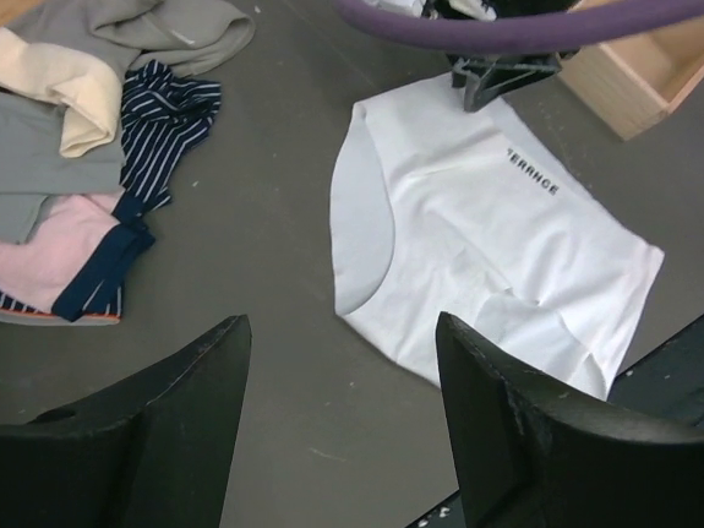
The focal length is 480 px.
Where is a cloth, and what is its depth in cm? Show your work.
Location: (458, 218)
Opposite edges: (333, 180), (638, 319)
Size in the image = sqrt((638 - 333)^2 + (319 - 180)^2) = 335 px
Real size ≈ 27.4 cm
Distance from the camera = focal length * real size / size in the image = 480 * 27.4 / 335 = 39.3 cm
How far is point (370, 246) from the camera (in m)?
0.363
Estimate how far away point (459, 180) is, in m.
0.386
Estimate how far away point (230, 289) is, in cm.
34.0
